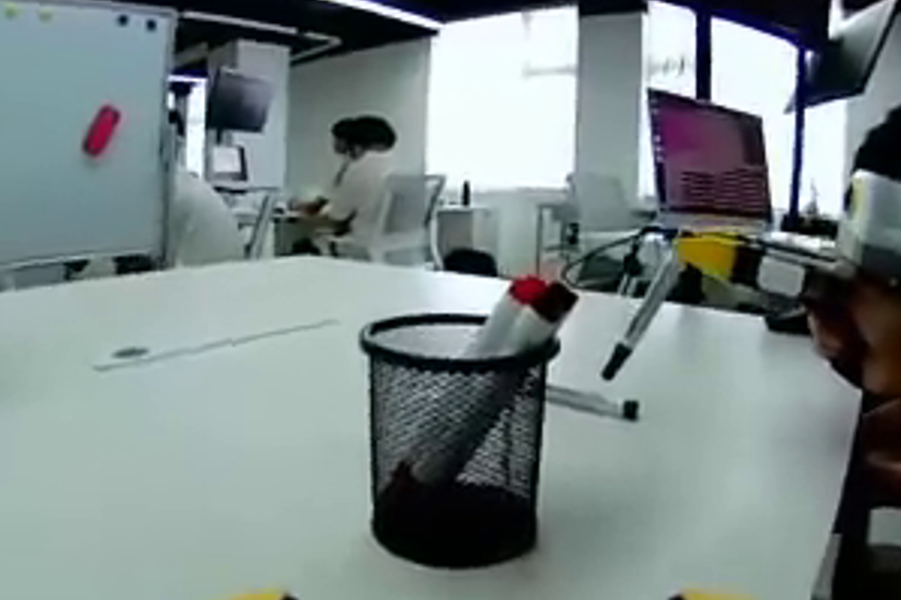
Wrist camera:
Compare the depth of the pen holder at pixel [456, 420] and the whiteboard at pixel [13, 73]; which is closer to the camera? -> The pen holder, by the look of it.
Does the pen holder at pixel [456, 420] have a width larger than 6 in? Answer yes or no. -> no
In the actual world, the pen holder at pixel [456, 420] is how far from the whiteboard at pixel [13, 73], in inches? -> Around 53.0 in.
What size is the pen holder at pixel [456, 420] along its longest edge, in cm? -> Roughly 12.3 cm at its longest.
